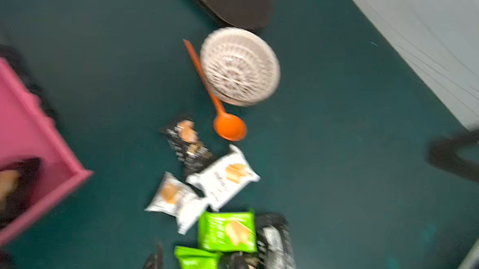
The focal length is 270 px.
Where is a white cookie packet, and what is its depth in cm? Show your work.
Location: (227, 176)
Endpoints: (212, 164), (235, 194)
Span in pixels = sqrt((235 - 212)^2 + (194 - 164)^2) = 38 px
True span: about 4.9 cm
Depth = focal length * true span / span in pixels = 270 * 4.9 / 38 = 34.8 cm
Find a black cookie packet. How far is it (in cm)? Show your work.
Location: (192, 151)
Endpoints: (174, 119), (201, 170)
Span in pixels = sqrt((201 - 174)^2 + (170 - 119)^2) = 58 px
True span: about 7.7 cm
Depth = focal length * true span / span in pixels = 270 * 7.7 / 58 = 35.8 cm
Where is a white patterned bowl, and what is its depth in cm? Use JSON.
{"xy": [241, 67], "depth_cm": 41.6}
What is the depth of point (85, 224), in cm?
32.5
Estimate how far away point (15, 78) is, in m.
0.22
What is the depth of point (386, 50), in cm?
53.9
